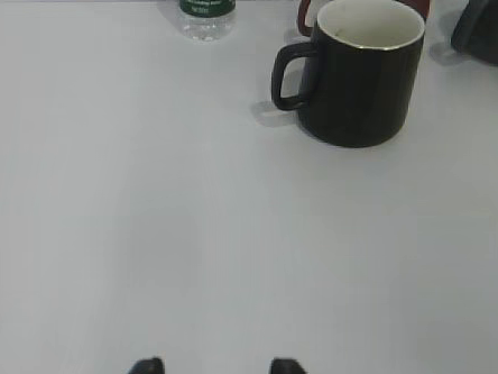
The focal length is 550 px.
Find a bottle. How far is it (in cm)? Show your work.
Pixel: (208, 19)
Edge pixels: (181, 20), (233, 20)
Span in the image = 233 - 181 = 52 px
Real span ≈ 5.3 cm
Depth = focal length * real span / span in the image = 550 * 5.3 / 52 = 56.1 cm
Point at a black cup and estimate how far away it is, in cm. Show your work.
Pixel: (362, 53)
Edge pixels: (279, 52), (413, 84)
Span in the image = sqrt((413 - 279)^2 + (84 - 52)^2) = 138 px
Real span ≈ 10.5 cm
Depth = focal length * real span / span in the image = 550 * 10.5 / 138 = 41.8 cm
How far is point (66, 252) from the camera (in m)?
0.376
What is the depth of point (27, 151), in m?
0.450
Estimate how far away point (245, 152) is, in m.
0.446
